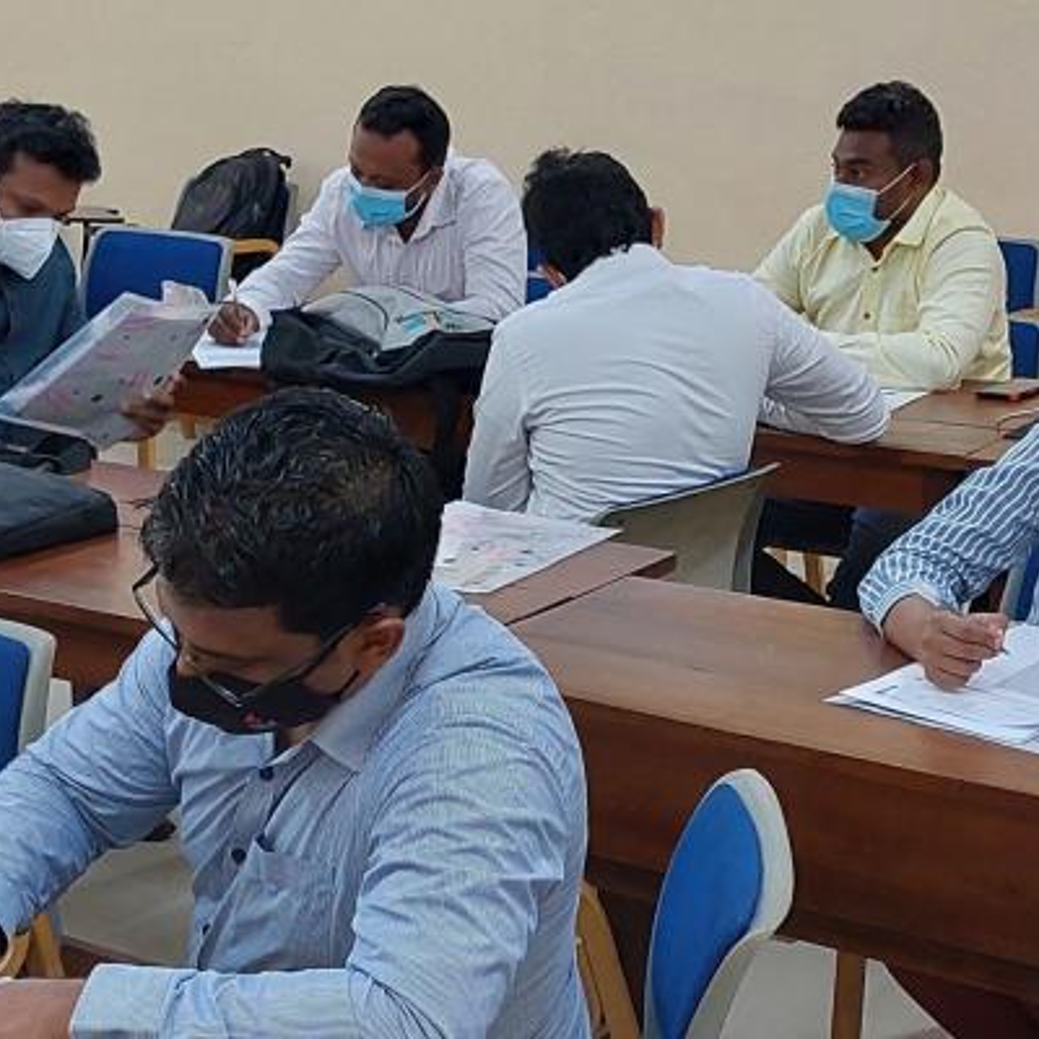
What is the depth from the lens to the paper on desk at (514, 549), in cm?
307.4
